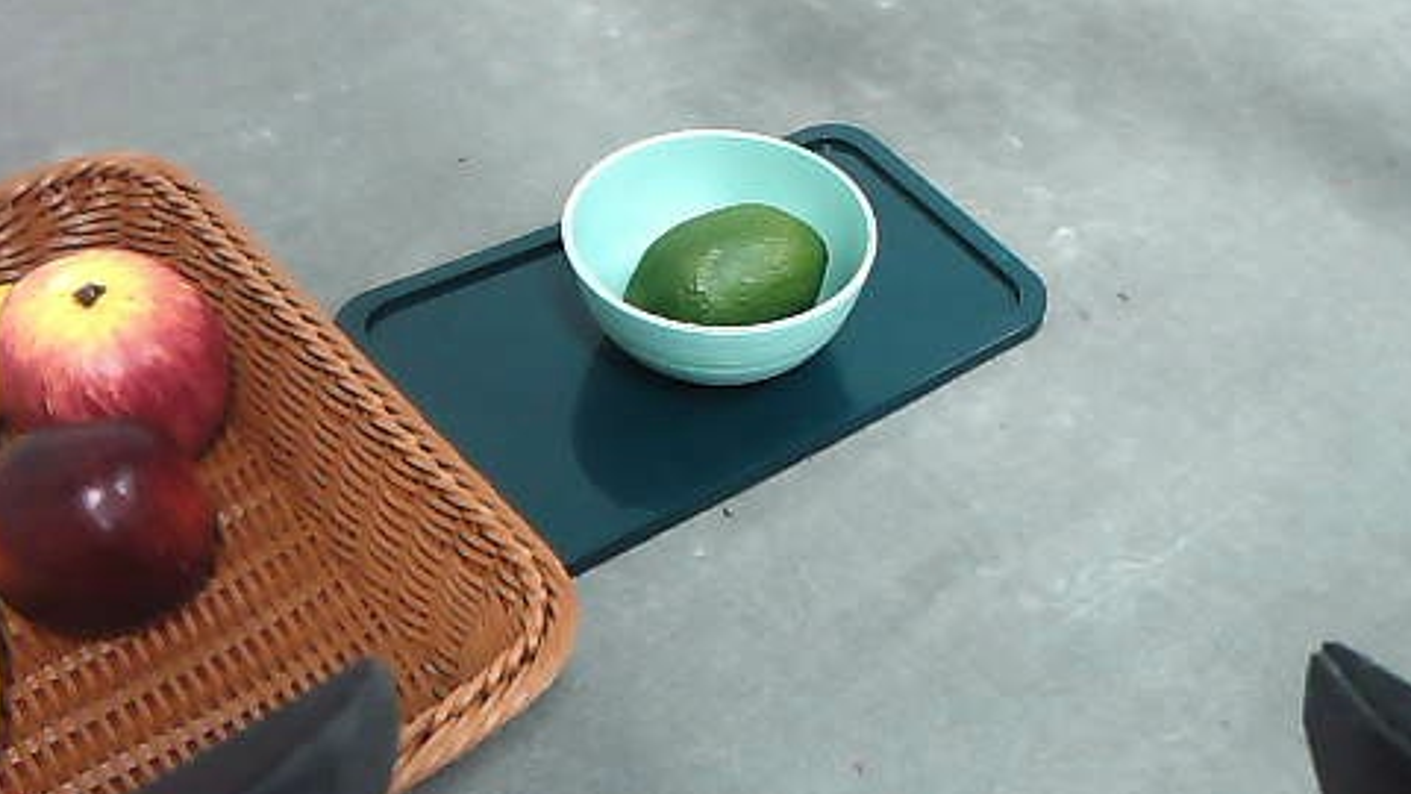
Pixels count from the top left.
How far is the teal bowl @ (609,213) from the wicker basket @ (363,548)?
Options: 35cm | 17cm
17cm
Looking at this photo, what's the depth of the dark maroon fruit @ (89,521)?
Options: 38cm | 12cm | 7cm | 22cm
38cm
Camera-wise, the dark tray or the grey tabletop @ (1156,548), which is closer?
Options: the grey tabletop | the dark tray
the grey tabletop
